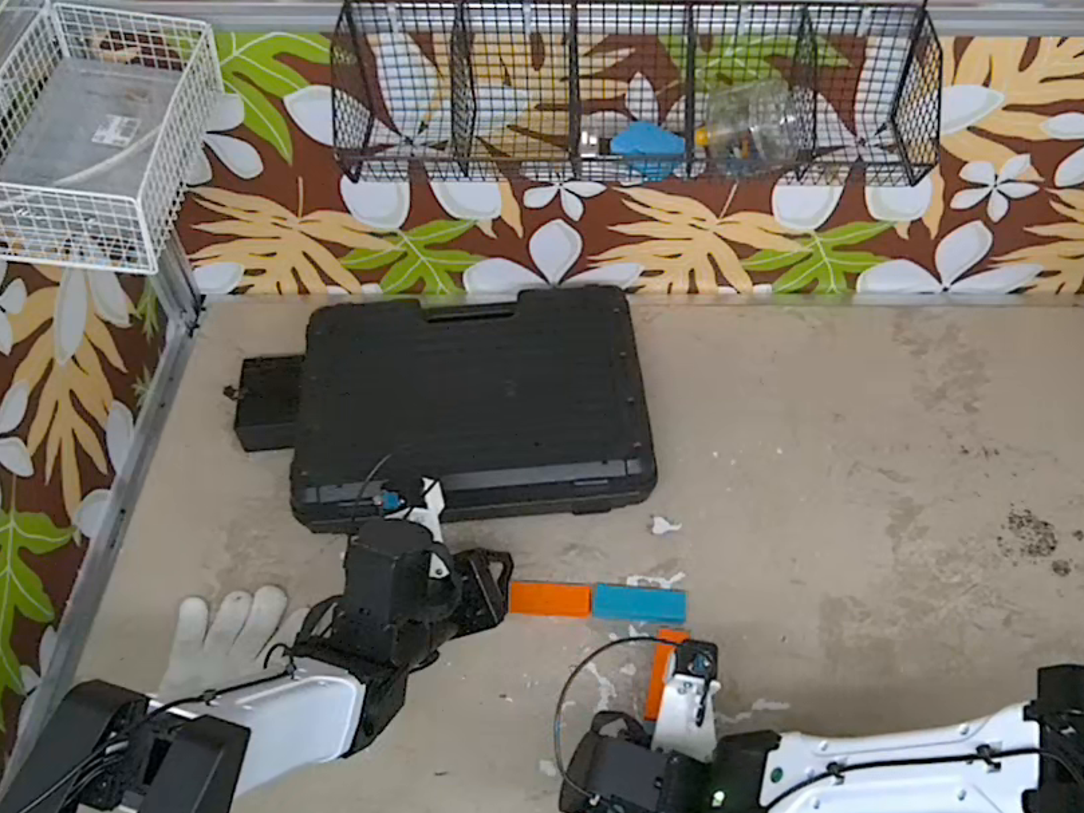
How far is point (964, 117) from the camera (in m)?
1.064
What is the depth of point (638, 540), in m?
1.018
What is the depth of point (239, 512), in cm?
103.5
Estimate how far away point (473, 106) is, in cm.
101.5
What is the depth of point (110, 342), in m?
1.102
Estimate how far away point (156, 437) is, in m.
1.134
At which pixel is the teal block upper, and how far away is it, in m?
(615, 600), 0.979 m
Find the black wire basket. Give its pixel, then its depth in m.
(519, 70), 0.982 m
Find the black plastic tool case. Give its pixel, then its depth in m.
(539, 406), 1.029 m
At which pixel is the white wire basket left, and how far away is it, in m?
(67, 134), 0.863 m
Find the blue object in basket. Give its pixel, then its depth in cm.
(653, 148), 97.1 cm
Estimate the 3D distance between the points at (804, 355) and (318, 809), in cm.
72.4
